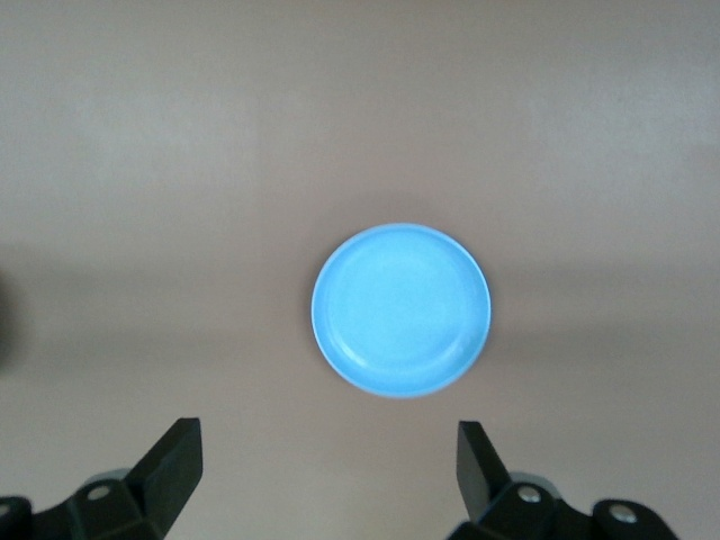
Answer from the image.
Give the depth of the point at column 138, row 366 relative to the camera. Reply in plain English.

The depth of the point at column 138, row 366 is 52.6 centimeters.

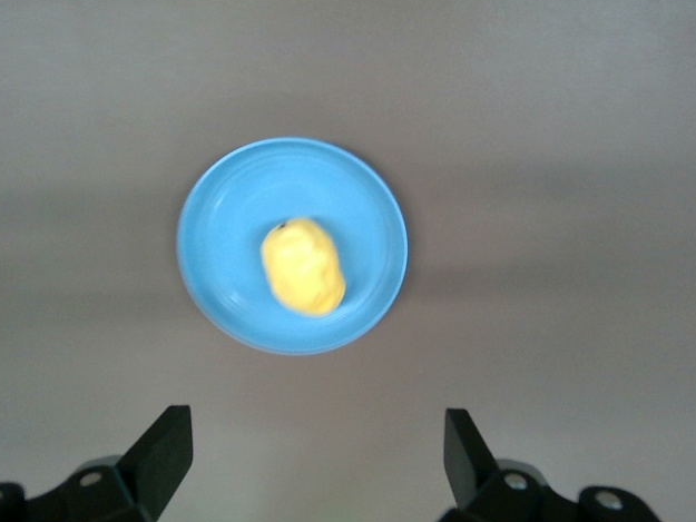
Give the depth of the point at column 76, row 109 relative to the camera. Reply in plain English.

The depth of the point at column 76, row 109 is 35.2 centimeters.

